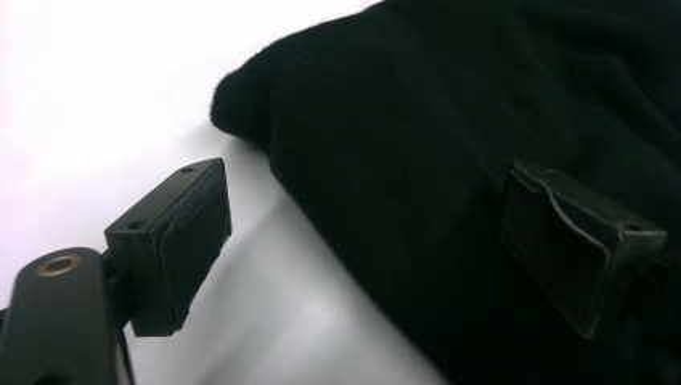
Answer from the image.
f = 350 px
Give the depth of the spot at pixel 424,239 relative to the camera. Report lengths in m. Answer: 0.125 m.
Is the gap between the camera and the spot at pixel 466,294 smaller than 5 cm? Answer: No.
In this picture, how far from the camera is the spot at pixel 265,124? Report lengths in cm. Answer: 14.5 cm.
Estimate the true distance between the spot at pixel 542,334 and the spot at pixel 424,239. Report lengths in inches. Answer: 1.8 in.
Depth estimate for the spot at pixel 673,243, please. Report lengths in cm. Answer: 13.4 cm.
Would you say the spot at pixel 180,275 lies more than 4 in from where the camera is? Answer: No.
